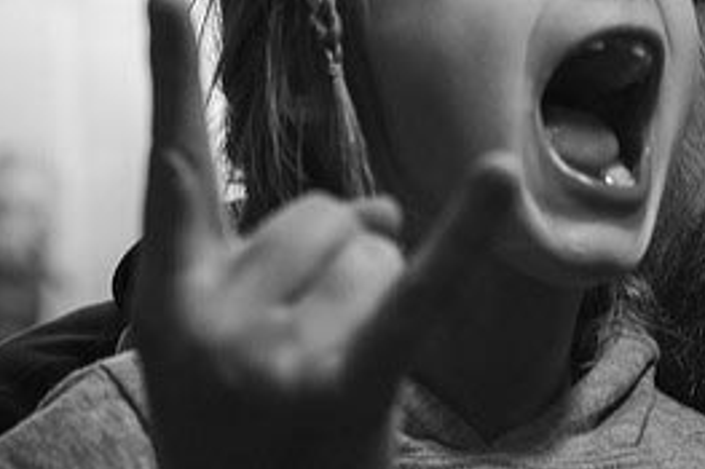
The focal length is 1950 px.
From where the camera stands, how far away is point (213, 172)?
481 millimetres

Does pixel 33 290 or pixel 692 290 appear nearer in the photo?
pixel 692 290

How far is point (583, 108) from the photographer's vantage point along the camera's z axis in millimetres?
677

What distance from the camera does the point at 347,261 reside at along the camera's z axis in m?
0.46

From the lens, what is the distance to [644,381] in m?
0.77

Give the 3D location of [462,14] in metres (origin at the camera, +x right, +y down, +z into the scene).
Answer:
(0.04, -0.07, 0.65)

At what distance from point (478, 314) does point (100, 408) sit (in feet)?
0.45

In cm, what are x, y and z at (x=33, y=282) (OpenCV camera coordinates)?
(-28, 4, 171)

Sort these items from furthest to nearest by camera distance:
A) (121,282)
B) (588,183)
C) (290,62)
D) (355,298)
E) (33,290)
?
(33,290), (121,282), (290,62), (588,183), (355,298)

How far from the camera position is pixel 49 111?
173 cm

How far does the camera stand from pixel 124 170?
5.78 ft

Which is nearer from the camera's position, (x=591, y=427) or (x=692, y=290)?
(x=591, y=427)

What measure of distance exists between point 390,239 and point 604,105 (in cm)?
21

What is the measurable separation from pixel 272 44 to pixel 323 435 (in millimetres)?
306

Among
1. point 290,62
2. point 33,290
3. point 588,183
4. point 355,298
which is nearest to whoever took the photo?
point 355,298

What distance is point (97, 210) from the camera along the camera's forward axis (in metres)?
1.74

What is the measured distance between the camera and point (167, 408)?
466 millimetres

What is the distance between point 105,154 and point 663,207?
2.95 ft

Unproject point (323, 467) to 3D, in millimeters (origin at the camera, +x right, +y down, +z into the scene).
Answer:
(-7, 54, 455)

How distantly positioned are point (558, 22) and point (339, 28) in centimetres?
9

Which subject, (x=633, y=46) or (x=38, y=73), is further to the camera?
(x=38, y=73)

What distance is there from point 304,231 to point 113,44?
130 centimetres

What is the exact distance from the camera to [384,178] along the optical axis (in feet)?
2.30
